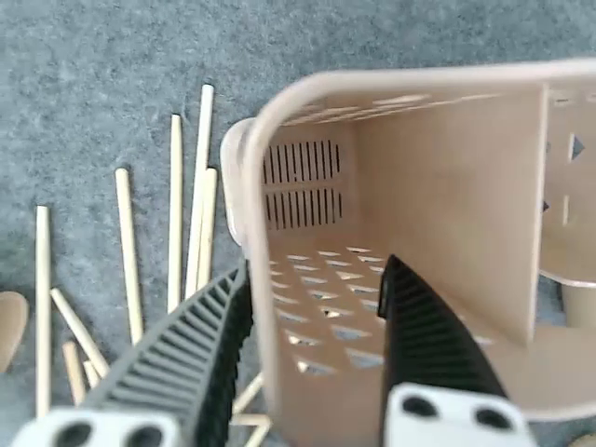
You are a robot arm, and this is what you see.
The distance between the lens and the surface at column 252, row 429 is 23.4 cm.
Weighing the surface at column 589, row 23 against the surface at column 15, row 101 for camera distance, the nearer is the surface at column 15, row 101.
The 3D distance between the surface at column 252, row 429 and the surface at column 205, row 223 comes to 11.7 cm.
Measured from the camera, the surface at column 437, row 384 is 8.5 cm away.
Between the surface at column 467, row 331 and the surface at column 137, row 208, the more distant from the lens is the surface at column 137, row 208.
